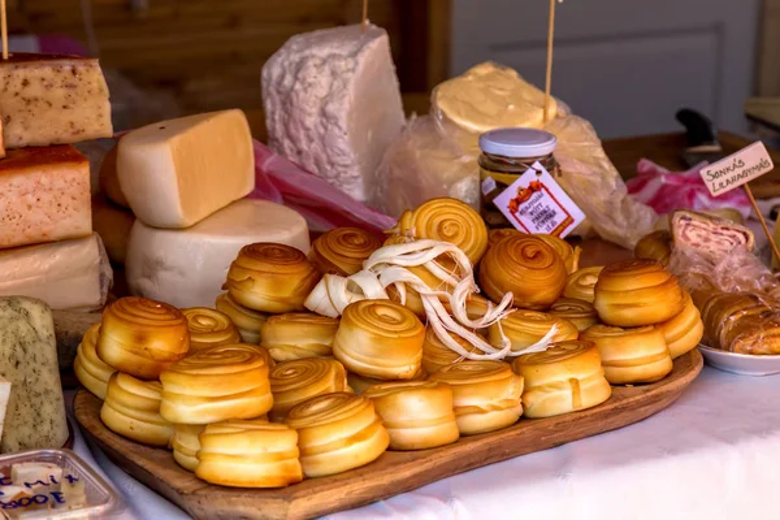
I'd like the distance from the camera to the white cheese block @ (204,251).
1. 167 centimeters
2. 104 centimeters
Answer: 1. 167 centimeters
I'd like the distance from the camera to the plastic bag with cheese @ (458,154).
1. 191 centimeters
2. 305 centimeters
Answer: 1. 191 centimeters
I'd like the distance from the camera to the pale yellow cheese block @ (186,168).
1. 301 centimeters
2. 167 centimeters
Answer: 2. 167 centimeters
I'd like the distance from the camera to the price tag on jar @ (538,204).
1. 116 centimeters
2. 176 centimeters
Answer: 2. 176 centimeters
